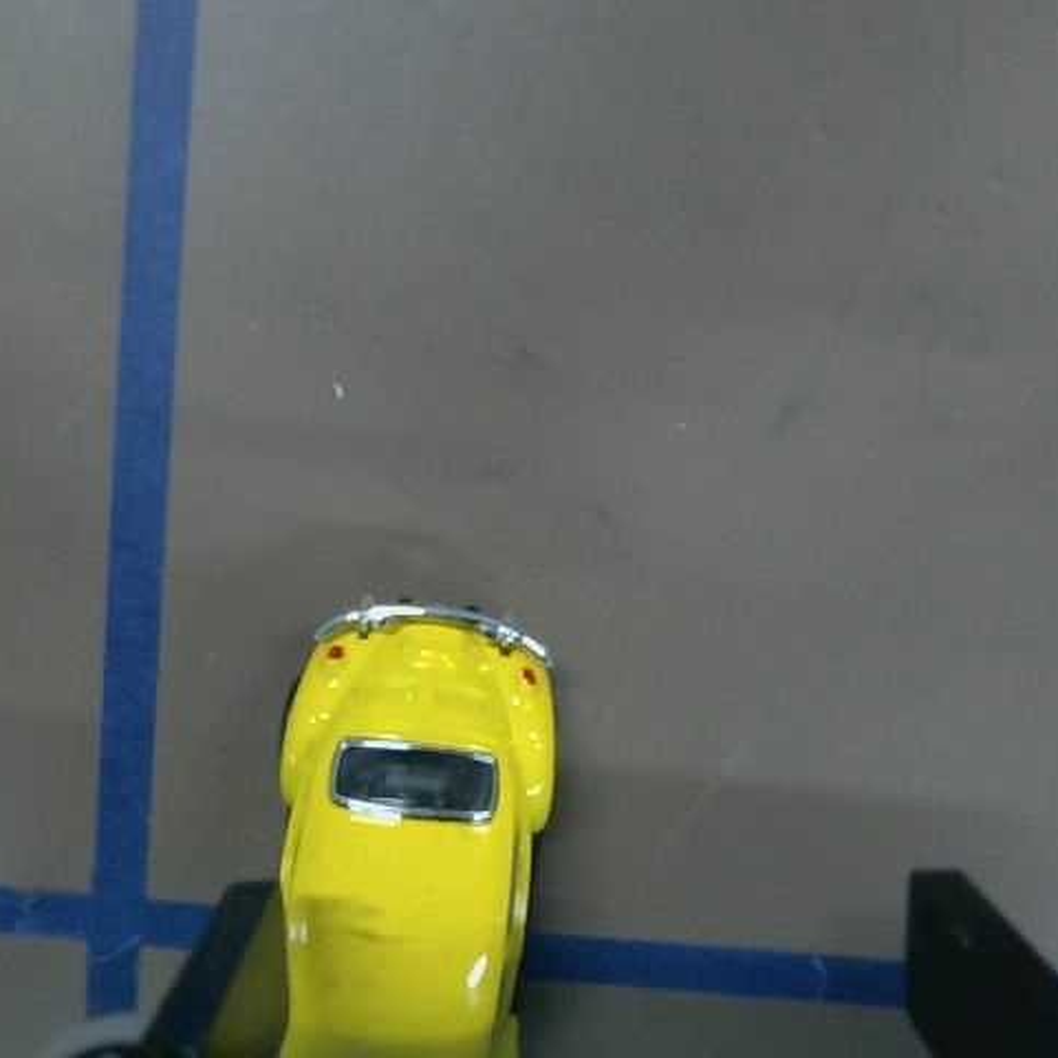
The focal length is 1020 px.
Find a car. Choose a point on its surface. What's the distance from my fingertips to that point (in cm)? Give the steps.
Where the fingertips would meet: pixel (591, 905), depth ≈ 16.0 cm
Car: pixel (417, 728), depth ≈ 16.2 cm
Ahead = object depth − fingertip depth = 16.2 − 16.0 = 0.2 cm
Right of the fingertips ≈ -2.8 cm
Down from the fingertips ≈ -2.7 cm
Total distance = √(ahead² + right² + down²) = √(0.2² + (-2.8)² + (-2.7)²) = 3.9 cm
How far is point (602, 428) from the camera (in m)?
0.184
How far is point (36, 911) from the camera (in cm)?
19.4
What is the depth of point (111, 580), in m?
0.186
